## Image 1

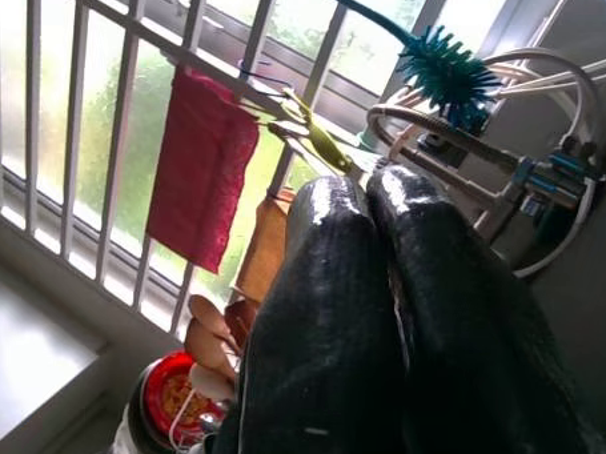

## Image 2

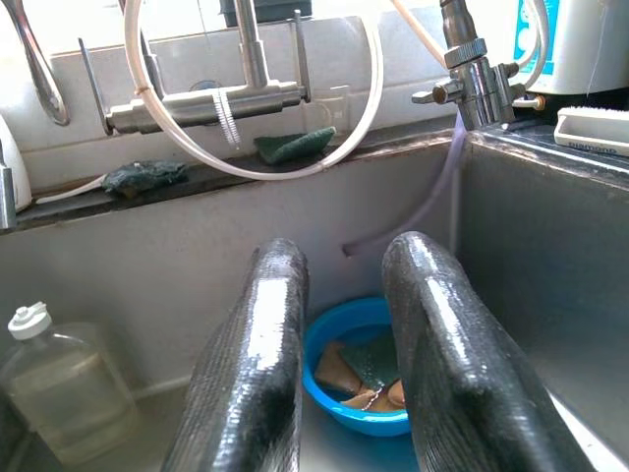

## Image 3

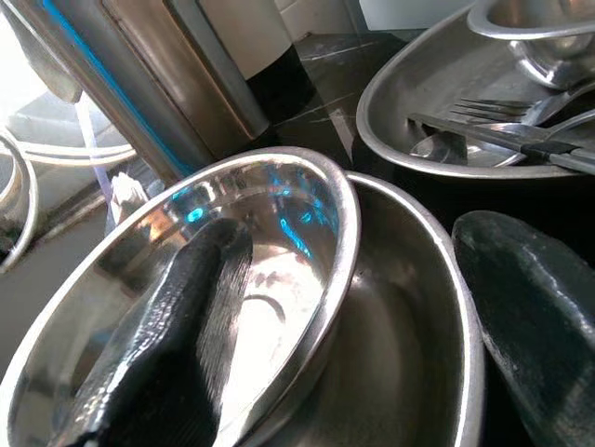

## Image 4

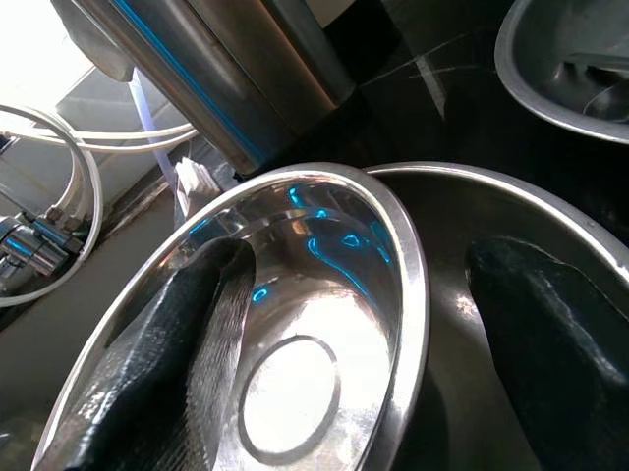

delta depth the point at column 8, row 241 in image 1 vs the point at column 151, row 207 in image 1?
about 7.1 inches
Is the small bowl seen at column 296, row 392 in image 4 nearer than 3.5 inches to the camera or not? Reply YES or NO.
NO
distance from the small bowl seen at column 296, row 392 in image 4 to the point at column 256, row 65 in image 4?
about 6.4 inches
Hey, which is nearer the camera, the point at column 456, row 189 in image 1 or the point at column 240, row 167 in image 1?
the point at column 456, row 189 in image 1
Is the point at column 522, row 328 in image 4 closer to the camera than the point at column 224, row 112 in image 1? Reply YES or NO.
YES
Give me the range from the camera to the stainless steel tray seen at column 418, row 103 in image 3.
about 7.7 inches
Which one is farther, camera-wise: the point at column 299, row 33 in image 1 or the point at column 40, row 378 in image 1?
the point at column 40, row 378 in image 1
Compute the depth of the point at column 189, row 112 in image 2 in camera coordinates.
about 13.5 inches
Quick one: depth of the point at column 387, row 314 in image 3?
about 5.2 inches
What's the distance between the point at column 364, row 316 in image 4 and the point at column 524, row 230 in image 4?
about 2.2 inches
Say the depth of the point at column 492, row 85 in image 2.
about 9.3 inches
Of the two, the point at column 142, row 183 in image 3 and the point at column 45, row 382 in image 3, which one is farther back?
the point at column 142, row 183 in image 3
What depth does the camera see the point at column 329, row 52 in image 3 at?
about 15.2 inches
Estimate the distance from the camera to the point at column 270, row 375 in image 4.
about 5.6 inches
